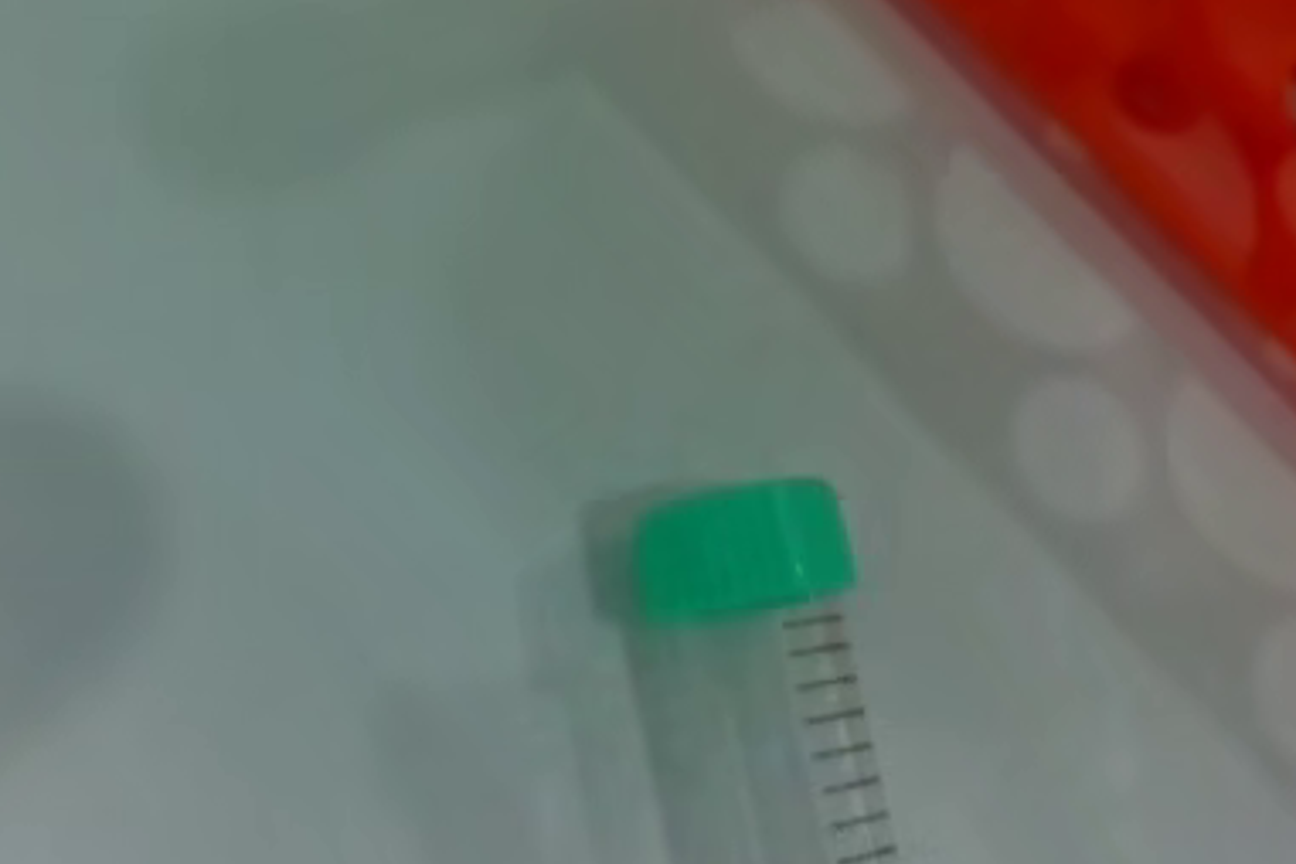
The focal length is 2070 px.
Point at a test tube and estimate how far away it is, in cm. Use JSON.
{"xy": [784, 848], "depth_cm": 19.9}
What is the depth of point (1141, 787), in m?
0.22
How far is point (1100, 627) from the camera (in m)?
0.22
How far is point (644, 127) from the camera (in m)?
0.23
